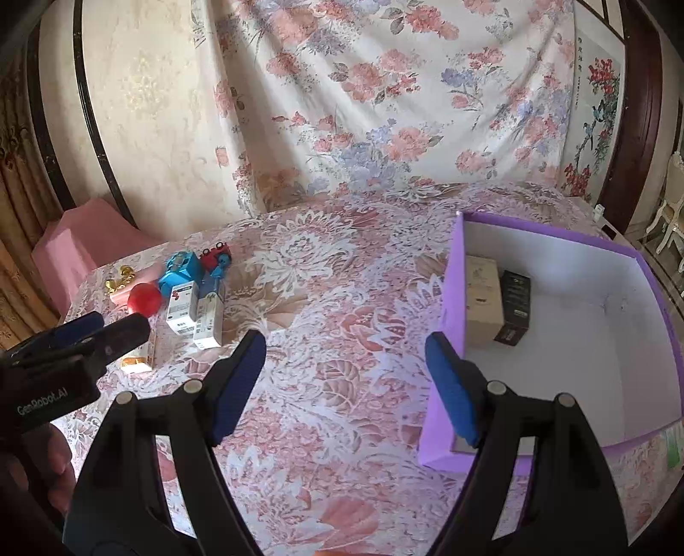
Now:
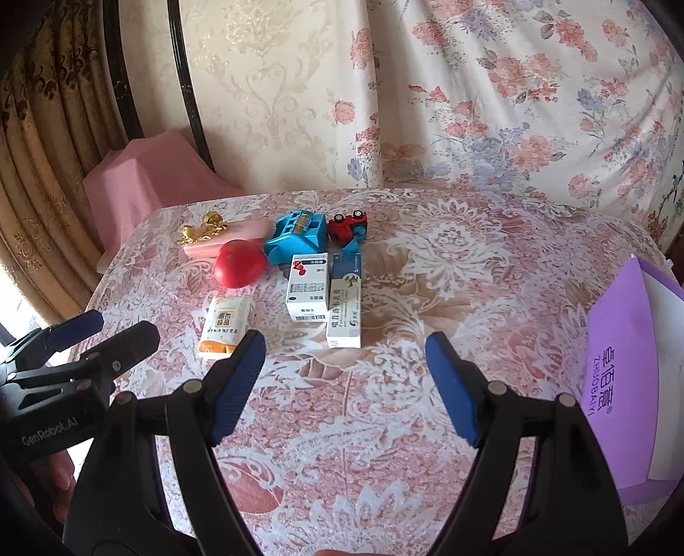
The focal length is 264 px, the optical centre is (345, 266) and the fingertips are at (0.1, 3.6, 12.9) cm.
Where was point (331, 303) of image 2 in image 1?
[197, 317]
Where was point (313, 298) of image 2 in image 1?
[182, 314]
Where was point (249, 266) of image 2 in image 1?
[148, 301]
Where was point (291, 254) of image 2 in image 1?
[172, 286]
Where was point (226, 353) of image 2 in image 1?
[137, 363]
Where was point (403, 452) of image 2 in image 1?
[253, 422]
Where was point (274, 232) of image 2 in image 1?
[164, 273]
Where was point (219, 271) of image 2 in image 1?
[130, 309]
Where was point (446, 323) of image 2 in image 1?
[285, 317]
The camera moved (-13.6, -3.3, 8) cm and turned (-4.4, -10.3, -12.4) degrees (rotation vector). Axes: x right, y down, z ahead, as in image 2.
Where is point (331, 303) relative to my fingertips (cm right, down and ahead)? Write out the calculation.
Same point in image 1: (197, 317)
Lens distortion: too large to triangulate
Depth ≈ 26.8 cm
Right of the camera ≈ -1.5 cm
Down from the camera ≈ 3.9 cm
Offset = (right, down, depth) − fingertips = (-1.5, 3.9, 26.8) − (0.1, 3.6, 12.9) = (-1.6, 0.3, 13.9) cm
Between the fingers? no
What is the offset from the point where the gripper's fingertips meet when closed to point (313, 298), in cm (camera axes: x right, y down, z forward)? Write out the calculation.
Same point in image 1: (182, 314)
Lens distortion: too large to triangulate
Depth ≈ 25.6 cm
Right of the camera = (x − centre x) × depth ÷ focal length = (313 − 345) × 25.6 ÷ 264 = -3.1 cm
Down from the camera = (y − centre y) × depth ÷ focal length = (298 − 266) × 25.6 ÷ 264 = 3.1 cm
Offset = (right, down, depth) − fingertips = (-3.1, 3.1, 25.6) − (0.1, 3.6, 12.9) = (-3.2, -0.5, 12.7) cm
Between the fingers? no
